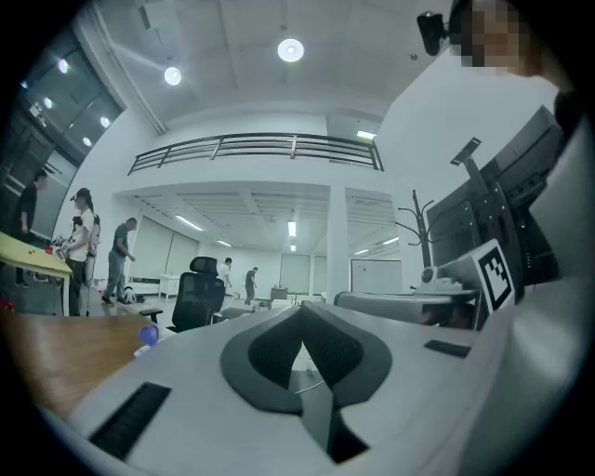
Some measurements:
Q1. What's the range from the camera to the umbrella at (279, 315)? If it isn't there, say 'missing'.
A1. missing

Q2. depth from camera for the railed balcony at (260, 147)
If it isn't there, say 'missing'.
A2. 2.25m

